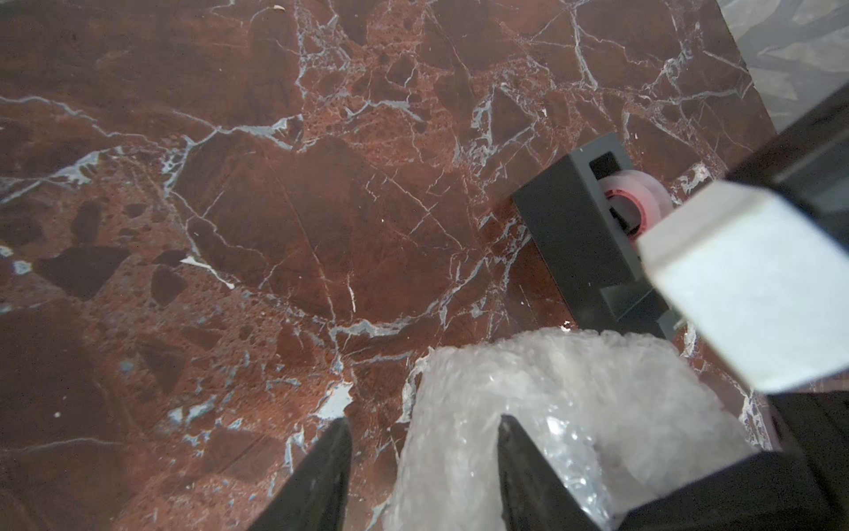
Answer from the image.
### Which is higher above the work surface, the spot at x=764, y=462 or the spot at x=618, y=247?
The spot at x=764, y=462 is higher.

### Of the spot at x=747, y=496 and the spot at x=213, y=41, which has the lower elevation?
It's the spot at x=213, y=41.

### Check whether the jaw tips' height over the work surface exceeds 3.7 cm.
yes

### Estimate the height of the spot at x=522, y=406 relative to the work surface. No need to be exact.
Its height is 9 cm.

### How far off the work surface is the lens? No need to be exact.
The camera is at 18 cm.

